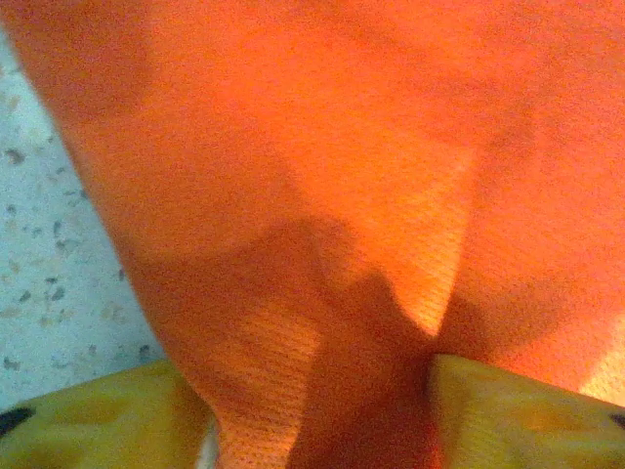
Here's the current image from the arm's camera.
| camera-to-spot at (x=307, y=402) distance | 7.9 centimetres |
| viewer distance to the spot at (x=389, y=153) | 9.5 centimetres |
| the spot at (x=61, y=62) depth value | 8.8 centimetres |
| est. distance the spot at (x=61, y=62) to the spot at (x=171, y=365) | 7.5 centimetres |
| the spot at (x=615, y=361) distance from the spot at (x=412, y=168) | 6.9 centimetres |
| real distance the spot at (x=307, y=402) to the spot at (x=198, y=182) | 5.3 centimetres |
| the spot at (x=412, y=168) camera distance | 9.5 centimetres |
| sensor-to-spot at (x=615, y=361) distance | 9.3 centimetres |
